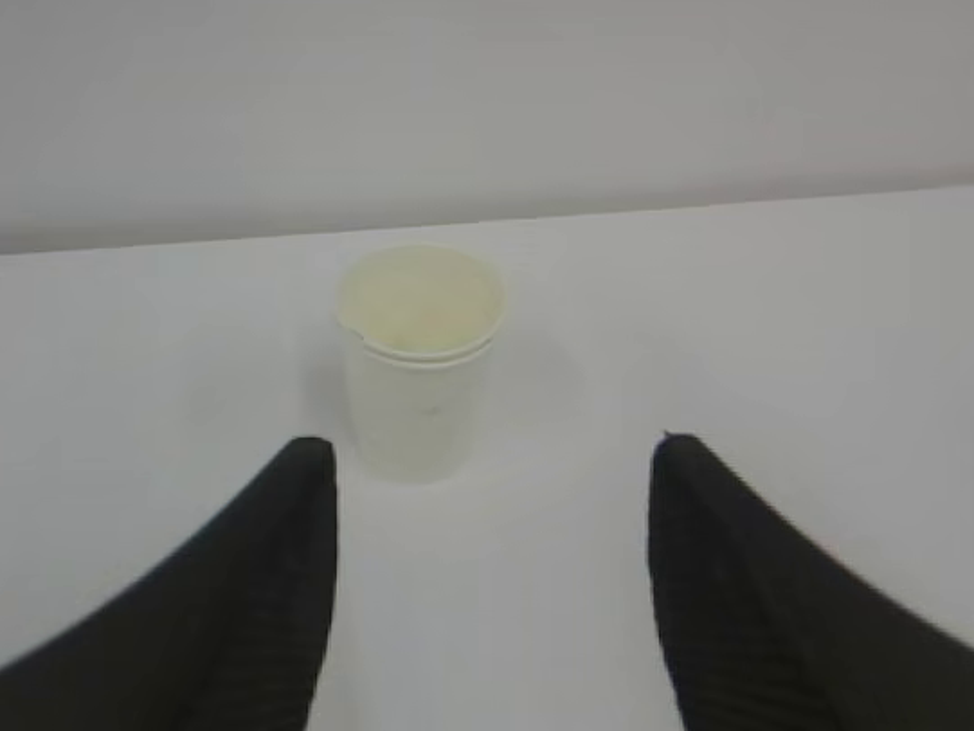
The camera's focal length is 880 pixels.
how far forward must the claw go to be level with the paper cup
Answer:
Approx. 261 mm
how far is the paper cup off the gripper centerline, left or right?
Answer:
Left by 30 mm
